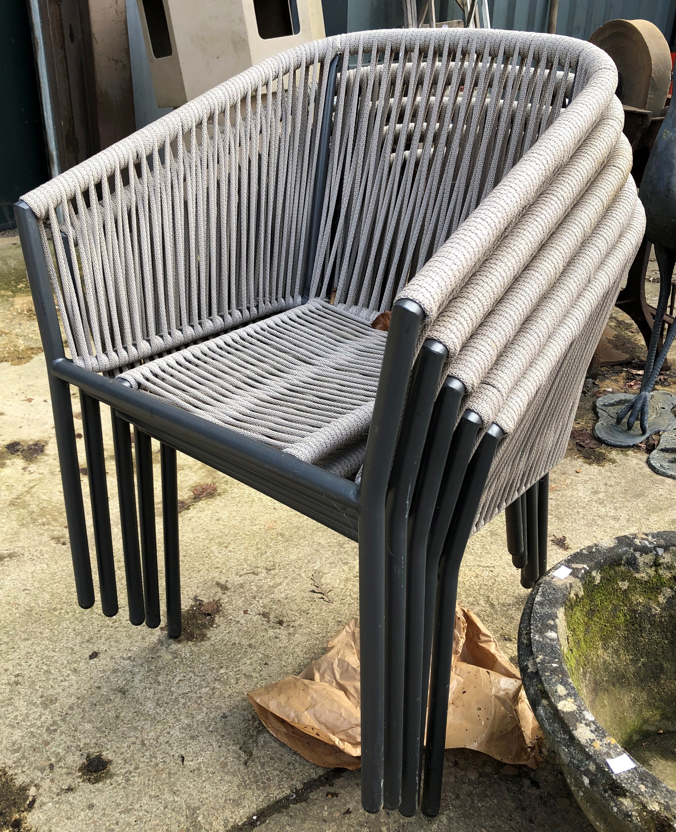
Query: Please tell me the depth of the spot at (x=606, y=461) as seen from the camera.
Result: 250.8cm.
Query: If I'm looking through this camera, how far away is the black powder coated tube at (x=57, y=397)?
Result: 160.4cm.
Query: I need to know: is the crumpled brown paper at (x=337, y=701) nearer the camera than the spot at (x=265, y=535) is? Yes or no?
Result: Yes.
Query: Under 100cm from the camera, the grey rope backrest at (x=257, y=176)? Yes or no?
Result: No.
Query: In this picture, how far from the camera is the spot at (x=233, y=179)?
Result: 175.7cm.
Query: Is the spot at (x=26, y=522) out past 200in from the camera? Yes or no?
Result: No.
